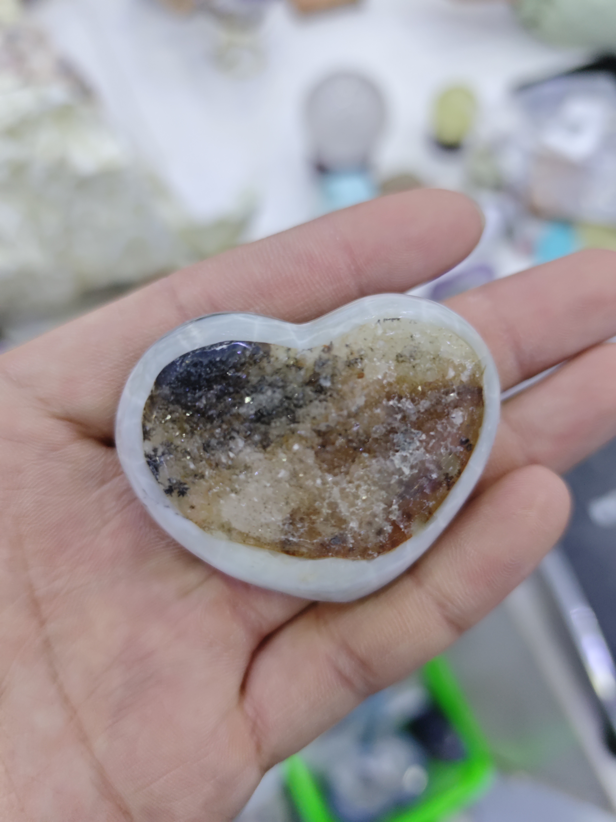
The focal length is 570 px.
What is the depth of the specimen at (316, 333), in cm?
9.6
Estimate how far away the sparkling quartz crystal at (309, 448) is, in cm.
9.6
